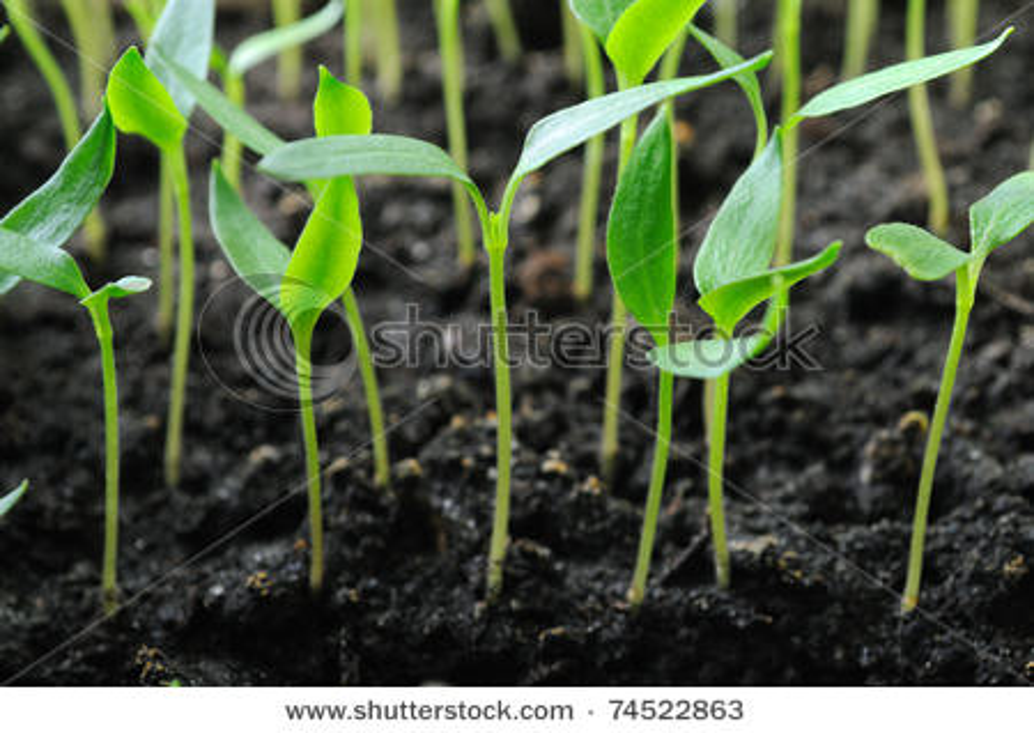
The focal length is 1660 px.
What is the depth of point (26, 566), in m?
0.196
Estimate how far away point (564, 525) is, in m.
0.197
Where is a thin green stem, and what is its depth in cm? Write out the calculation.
Position in the image: (502, 412)
Opposite edges: (497, 219), (497, 596)
Size in the image = 596 − 219 = 377 px
Actual size ≈ 3.8 cm
Depth = focal length × actual size / size in the image = 1660 × 3.8 / 377 = 16.7 cm
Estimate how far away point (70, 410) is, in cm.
22.3
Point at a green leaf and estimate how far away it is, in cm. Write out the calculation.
Position in the image: (610, 116)
Opposite edges: (511, 178), (770, 53)
Size in the image = √((770 − 511)² + (178 − 53)²) = 288 px
Actual size ≈ 2.6 cm
Depth = focal length × actual size / size in the image = 1660 × 2.6 / 288 = 15.0 cm
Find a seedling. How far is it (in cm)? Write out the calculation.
Position in the image: (272, 143)
Opposite edges: (166, 60), (387, 483)
Size in the image = √((387 − 166)² + (483 − 60)²) = 477 px
Actual size ≈ 4.8 cm
Depth = focal length × actual size / size in the image = 1660 × 4.8 / 477 = 16.7 cm
